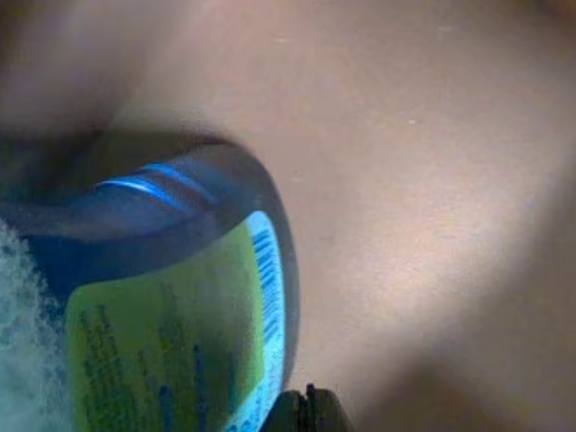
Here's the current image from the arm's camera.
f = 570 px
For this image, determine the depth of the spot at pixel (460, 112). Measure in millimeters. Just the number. 145
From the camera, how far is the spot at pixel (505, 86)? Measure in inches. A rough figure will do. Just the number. 6
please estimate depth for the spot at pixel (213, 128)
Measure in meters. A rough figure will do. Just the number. 0.16
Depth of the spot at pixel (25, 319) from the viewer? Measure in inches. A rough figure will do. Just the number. 3
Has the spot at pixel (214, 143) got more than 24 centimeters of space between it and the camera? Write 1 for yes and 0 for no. 0
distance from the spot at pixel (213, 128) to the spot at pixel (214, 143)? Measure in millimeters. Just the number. 4
